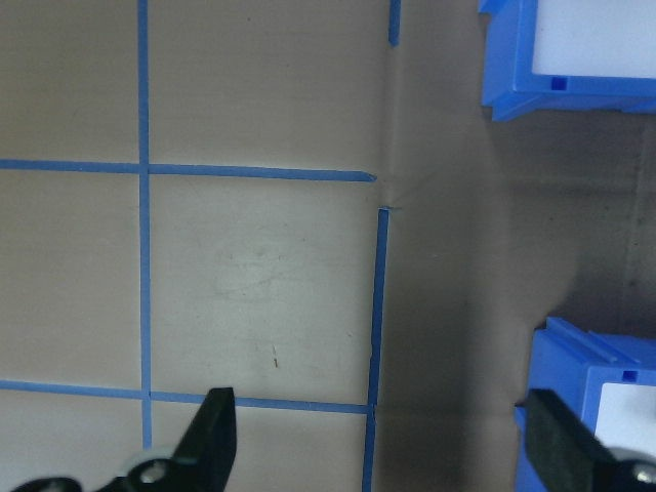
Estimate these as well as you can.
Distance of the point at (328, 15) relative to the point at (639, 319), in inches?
~16.5 in.
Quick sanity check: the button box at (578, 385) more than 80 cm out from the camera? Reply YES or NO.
NO.
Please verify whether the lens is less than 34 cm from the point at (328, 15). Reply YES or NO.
NO.
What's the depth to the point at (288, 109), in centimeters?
~45.9 cm.
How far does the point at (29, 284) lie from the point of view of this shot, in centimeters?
~50.0 cm.
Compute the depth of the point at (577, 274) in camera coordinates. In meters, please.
~0.463 m.
